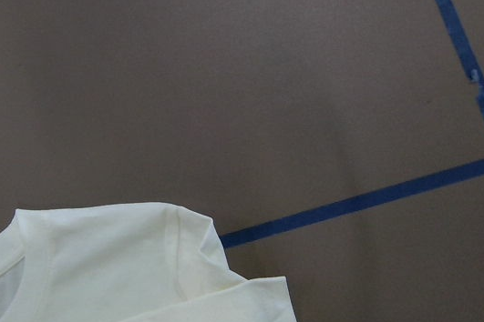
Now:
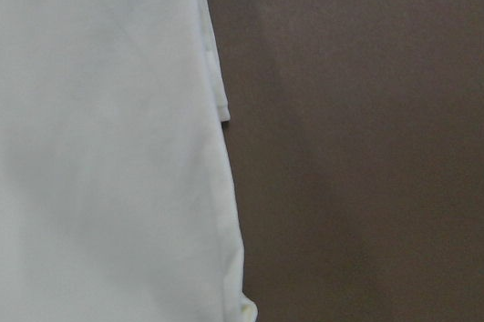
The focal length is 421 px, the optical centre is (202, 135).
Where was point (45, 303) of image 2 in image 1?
out of view
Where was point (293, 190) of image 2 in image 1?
out of view
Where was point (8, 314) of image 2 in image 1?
out of view
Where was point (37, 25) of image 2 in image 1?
out of view
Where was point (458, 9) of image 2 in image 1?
out of view
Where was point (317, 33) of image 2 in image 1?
out of view
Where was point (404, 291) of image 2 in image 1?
out of view
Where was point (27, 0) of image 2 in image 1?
out of view
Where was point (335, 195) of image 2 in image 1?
out of view
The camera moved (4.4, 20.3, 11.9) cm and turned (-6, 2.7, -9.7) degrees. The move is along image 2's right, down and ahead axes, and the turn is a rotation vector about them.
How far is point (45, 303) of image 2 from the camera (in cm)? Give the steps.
Same point in image 1: out of view, so can't triangulate
Depth by eye ≈ 19.6 cm
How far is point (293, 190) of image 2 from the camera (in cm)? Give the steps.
Same point in image 1: out of view, so can't triangulate
Depth by eye ≈ 17.8 cm
